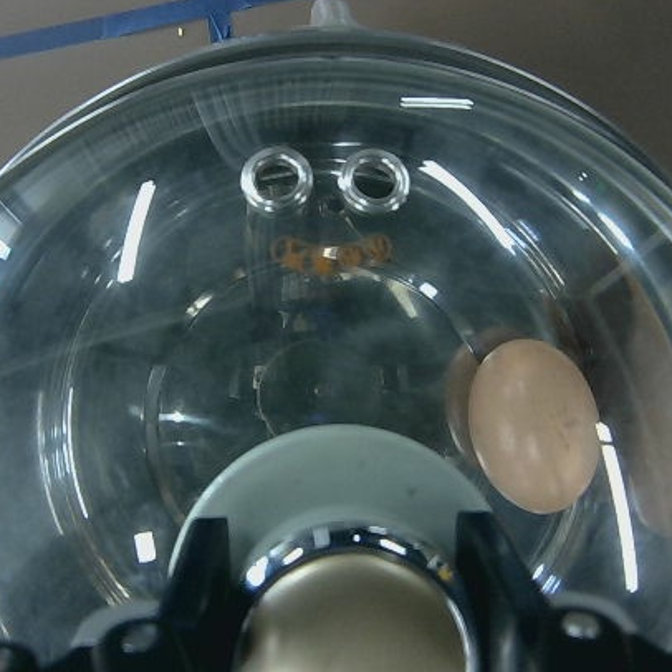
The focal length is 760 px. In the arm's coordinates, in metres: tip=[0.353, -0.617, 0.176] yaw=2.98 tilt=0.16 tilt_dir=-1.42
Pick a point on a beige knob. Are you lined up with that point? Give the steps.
Beige knob: pixel (348, 613)
Going straight down, the gripper lands at: (339, 557)
Error right in the picture ≈ 0.001 m
Error up in the picture ≈ 0.000 m
Picture right, in the arm's axes = (cos(yaw), sin(yaw)) = (cos(2.98), sin(2.98)) = (-0.987, 0.161)
Picture up, in the arm's axes = (-sin(yaw), cos(yaw)) = (-0.161, -0.987)
Move = error right × picture right + error up × picture up = 0.001 × (-0.987, 0.161) + 0.000 × (-0.161, -0.987) = (-0.001, 0.000) m
New position = tip + move = (0.353, -0.617) + (-0.001, 0.000) = (0.352, -0.617) m
Distance to move = √((-0.001)² + 0.000²) = 0.001 m
Lined up (within 0.02 m)? 0.001 < 0.02, so yes
